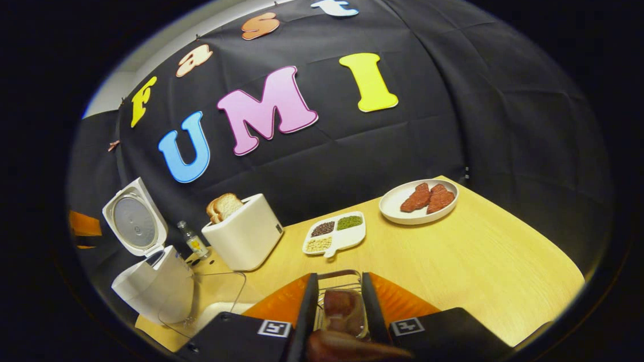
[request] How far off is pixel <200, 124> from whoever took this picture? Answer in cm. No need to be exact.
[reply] Pixel <200, 124> sits about 63cm away.
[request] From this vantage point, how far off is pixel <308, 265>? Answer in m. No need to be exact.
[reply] Depth: 0.35m.
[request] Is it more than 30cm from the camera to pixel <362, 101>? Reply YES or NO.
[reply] YES
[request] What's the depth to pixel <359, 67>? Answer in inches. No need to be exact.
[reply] About 22in.
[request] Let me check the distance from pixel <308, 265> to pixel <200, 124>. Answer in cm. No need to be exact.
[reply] About 74cm, straight-line.
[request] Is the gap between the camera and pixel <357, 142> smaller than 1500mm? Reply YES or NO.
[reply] YES
